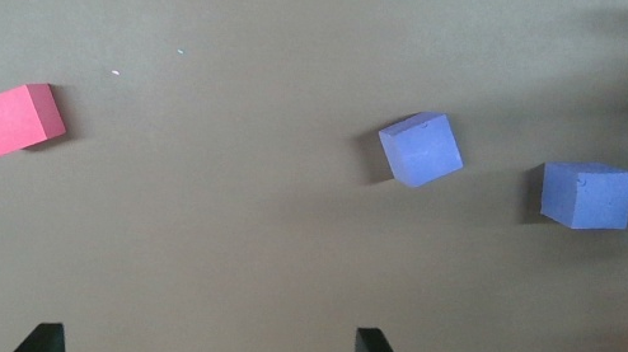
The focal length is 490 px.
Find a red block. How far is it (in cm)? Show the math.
Location: (19, 118)
Edges: (9, 89), (30, 146)
Apparent span = √((30 − 9)² + (146 − 89)²) = 61 px
Physical span ≈ 6.2 cm
Depth = focal length × physical span ÷ apparent span = 490 × 6.2 ÷ 61 = 49.8 cm
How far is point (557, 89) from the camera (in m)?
0.562
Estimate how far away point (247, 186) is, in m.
0.580
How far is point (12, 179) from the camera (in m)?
0.576
